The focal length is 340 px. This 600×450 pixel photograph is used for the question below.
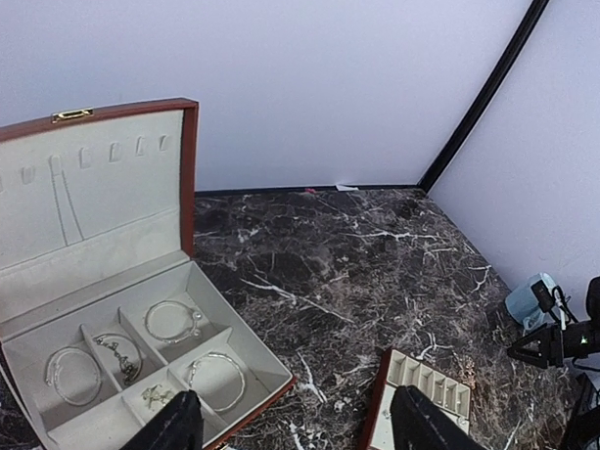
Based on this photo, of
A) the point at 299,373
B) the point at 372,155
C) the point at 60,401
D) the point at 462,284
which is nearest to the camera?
the point at 60,401

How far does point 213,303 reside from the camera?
1.140 ft

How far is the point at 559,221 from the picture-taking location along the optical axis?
66.5 centimetres

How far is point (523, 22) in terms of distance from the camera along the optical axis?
0.64 m

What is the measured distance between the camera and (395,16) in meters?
0.49

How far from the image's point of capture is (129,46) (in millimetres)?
333

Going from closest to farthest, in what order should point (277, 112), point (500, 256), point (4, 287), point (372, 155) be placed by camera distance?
point (4, 287), point (277, 112), point (372, 155), point (500, 256)

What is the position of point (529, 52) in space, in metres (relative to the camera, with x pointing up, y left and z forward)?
(0.457, -0.609, 0.665)

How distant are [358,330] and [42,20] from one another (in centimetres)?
56.7

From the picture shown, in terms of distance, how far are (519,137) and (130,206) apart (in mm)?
889

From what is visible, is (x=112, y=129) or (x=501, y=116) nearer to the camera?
(x=112, y=129)

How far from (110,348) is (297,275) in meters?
0.28

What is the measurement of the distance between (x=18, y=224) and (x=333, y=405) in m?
0.37

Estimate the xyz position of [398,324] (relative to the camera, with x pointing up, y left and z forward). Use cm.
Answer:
(-15.4, -15.4, 49.2)

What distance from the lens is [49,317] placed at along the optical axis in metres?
0.24

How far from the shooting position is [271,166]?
615 mm

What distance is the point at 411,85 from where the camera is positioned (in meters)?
0.64

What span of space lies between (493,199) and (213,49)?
30.96 inches

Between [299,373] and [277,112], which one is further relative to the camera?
[277,112]

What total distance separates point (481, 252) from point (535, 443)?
55.8 cm

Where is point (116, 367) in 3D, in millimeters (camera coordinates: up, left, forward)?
(-143, 184, 282)

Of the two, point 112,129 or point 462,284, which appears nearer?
point 112,129

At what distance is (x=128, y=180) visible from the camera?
0.27 meters
